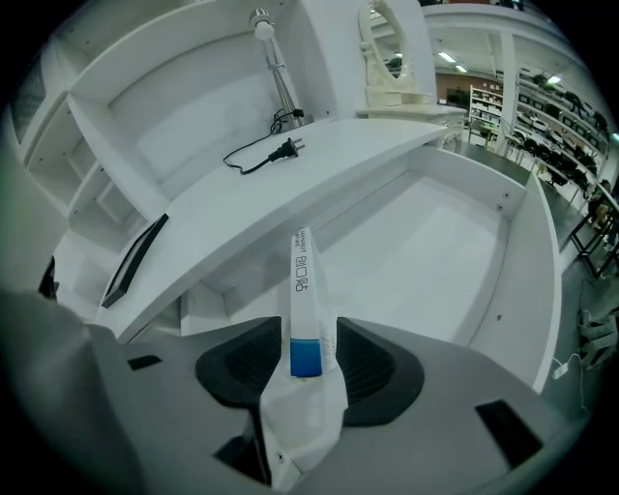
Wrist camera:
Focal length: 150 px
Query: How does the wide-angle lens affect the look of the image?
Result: It gives a fisheye distortion, with curved lines and dark corners.
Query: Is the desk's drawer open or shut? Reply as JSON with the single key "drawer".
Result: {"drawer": "open"}
Query: From where the camera sits, does the point at (232,184) lie nearer than the point at (360,217)? True or false?
Result: true
Query: From the camera, how far is the spot seen at (302,289), in cm?
Result: Depth: 12.1 centimetres.
Query: What depth would a depth sensor at the camera report for the point at (304,358), in cm?
Result: Approximately 9.3 centimetres.
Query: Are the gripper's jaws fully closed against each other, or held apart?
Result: The jaws are held apart, with a white and blue item between them.
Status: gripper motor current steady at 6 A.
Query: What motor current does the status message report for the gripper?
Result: The reported gripper motor current is 6 A.
